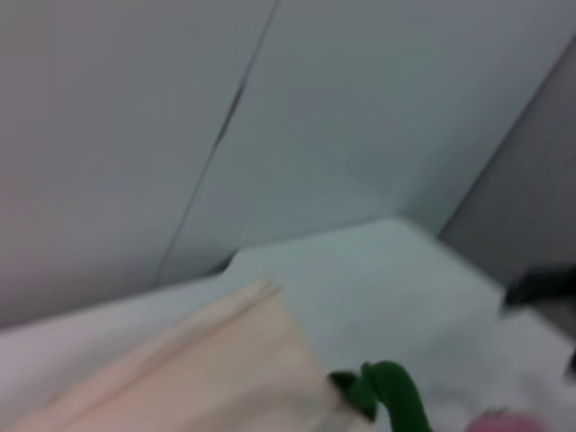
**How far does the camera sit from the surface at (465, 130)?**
32 in

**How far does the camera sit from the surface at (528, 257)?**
40 in

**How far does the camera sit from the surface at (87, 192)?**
14 in

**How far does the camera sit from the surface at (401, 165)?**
28 in

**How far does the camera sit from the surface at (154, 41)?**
13 in

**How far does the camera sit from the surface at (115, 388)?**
13 in

